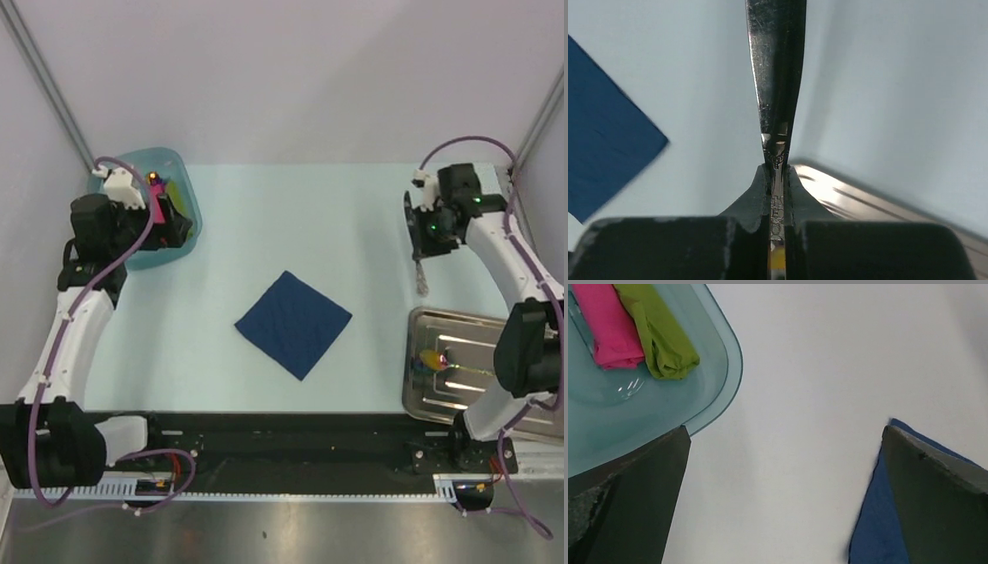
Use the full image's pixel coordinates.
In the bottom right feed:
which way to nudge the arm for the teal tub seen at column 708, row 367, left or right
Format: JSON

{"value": "left"}

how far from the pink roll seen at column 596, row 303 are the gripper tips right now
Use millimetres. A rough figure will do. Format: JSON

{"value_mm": 317}

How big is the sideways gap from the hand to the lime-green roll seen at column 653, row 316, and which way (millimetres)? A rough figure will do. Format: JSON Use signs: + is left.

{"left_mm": 153}

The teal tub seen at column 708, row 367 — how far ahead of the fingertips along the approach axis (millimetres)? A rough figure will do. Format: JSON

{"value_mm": 198}

